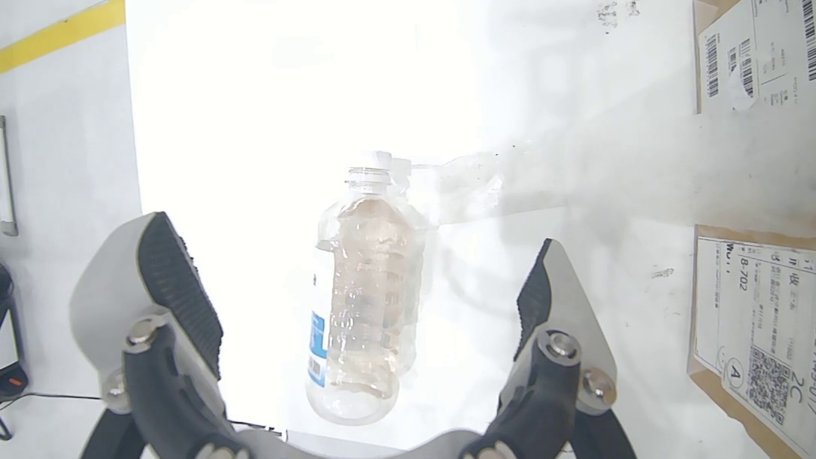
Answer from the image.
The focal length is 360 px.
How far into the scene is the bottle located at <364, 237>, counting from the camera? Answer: It's about 28.1 centimetres away.
